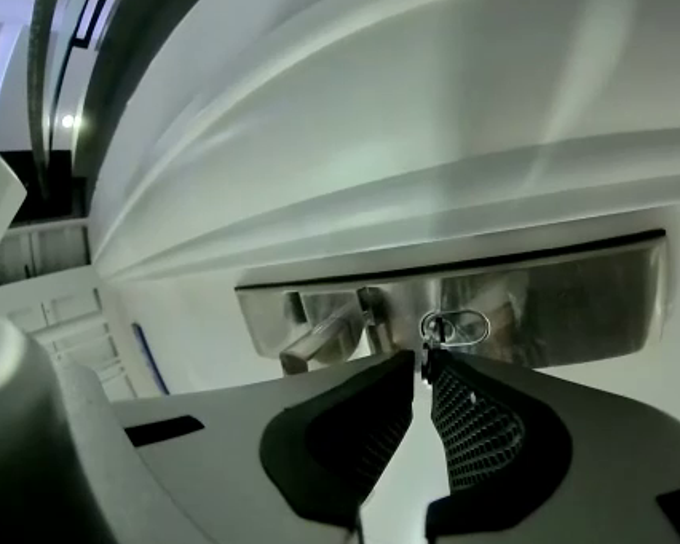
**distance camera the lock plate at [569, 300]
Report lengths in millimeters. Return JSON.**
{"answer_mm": 84}

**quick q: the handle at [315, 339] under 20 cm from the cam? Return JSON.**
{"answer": true}

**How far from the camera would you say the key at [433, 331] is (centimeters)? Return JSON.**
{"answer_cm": 13.4}

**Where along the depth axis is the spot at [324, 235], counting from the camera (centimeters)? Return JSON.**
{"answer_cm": 13.1}

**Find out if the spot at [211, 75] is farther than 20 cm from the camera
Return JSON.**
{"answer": false}

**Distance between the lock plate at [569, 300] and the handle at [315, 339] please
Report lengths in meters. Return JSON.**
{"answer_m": 0.145}

